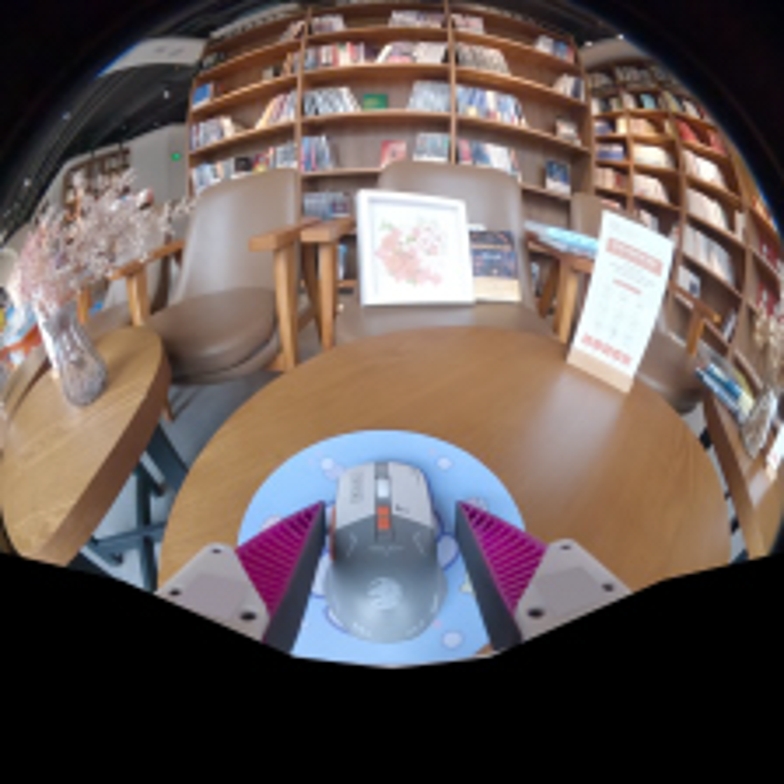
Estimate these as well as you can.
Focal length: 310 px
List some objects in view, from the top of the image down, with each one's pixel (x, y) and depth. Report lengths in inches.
dark blue book: [558, 176]; 51.7 in
brown leather armchair: [491, 197]; 29.8 in
white framed floral picture: [414, 246]; 27.4 in
dark blue book: [495, 257]; 30.1 in
white sign with wooden base: [631, 267]; 10.2 in
brown leather armchair: [232, 309]; 29.0 in
small round wooden table: [600, 467]; 9.2 in
blue round mouse pad: [453, 474]; 9.2 in
gray computer mouse: [386, 582]; 5.1 in

